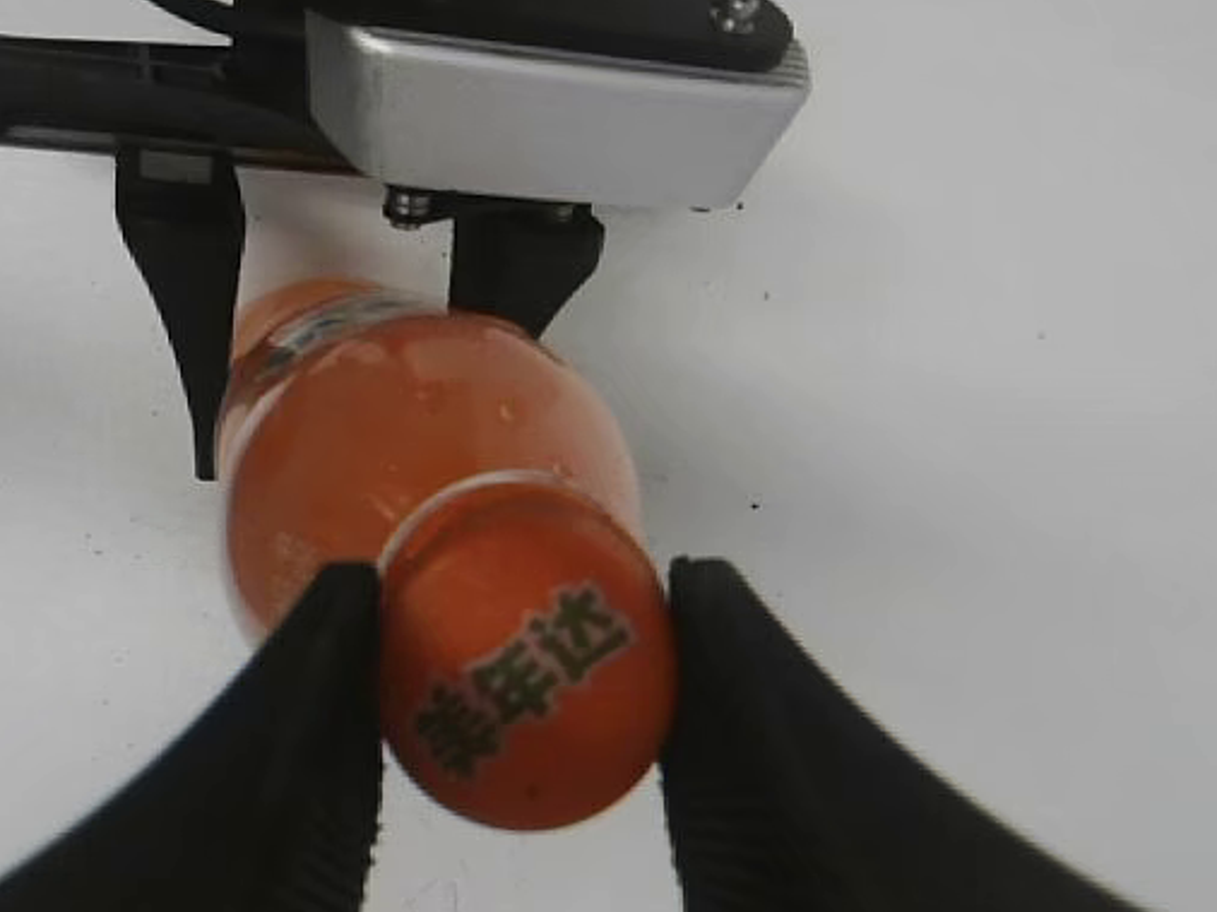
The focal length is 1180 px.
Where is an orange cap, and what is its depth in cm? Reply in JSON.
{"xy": [525, 665], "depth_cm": 10.7}
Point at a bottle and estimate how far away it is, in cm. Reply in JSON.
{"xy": [407, 436], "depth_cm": 14.5}
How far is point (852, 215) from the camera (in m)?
0.389
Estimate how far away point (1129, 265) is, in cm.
42.1
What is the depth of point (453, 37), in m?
0.163
